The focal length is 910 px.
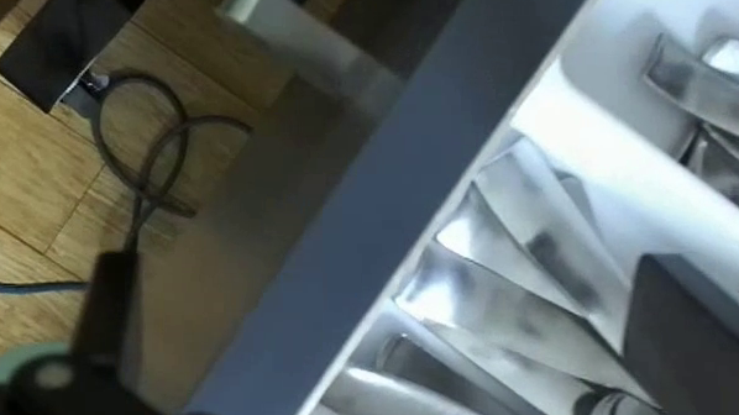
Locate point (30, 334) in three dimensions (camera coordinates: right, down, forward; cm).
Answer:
(-39.1, 14.8, 100.4)

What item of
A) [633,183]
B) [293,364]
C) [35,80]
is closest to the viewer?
[293,364]

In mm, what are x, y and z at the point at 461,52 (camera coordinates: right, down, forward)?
(16, -29, 172)

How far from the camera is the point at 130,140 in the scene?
38.84 inches

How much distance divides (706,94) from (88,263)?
82.3cm

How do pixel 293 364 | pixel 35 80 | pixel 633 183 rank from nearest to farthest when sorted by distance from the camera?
pixel 293 364 → pixel 633 183 → pixel 35 80

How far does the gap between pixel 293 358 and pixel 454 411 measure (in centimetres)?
13.2

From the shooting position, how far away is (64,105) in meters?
0.963

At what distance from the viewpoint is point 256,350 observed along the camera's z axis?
16.7 centimetres

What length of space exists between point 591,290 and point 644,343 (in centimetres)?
13.0

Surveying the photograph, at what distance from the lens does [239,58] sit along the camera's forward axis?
0.995 metres

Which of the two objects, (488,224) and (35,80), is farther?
(35,80)

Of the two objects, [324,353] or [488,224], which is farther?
[488,224]

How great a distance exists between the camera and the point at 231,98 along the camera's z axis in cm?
100.1

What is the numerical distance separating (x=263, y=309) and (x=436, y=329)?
0.432 ft

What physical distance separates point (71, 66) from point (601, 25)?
27.77 inches

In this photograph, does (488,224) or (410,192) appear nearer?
(410,192)

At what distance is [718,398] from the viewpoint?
0.144 m

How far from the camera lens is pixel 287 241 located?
0.174 m

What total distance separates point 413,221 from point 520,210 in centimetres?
12.4

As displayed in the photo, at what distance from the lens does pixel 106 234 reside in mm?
1001

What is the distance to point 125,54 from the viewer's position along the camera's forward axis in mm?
967

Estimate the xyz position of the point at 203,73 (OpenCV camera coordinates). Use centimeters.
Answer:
(-18.4, -14.9, 98.9)
